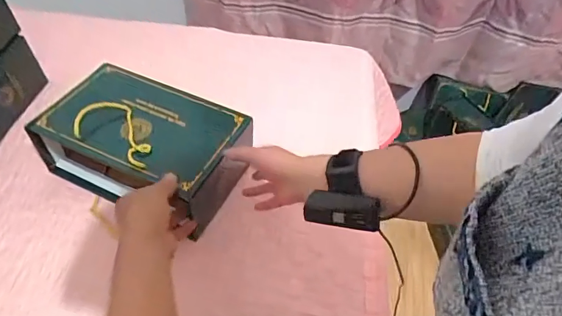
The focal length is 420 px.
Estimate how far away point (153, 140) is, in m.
0.580
